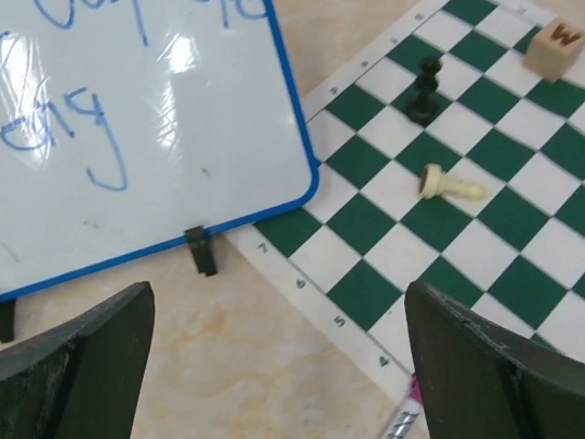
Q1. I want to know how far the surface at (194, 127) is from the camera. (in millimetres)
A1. 298 mm

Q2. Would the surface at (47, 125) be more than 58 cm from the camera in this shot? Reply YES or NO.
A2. NO

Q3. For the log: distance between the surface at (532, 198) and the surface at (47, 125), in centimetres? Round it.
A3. 32 cm

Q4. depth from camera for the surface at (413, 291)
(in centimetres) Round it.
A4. 14 cm

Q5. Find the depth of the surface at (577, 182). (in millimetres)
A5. 329 mm

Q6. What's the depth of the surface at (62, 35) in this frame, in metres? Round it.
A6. 0.27 m

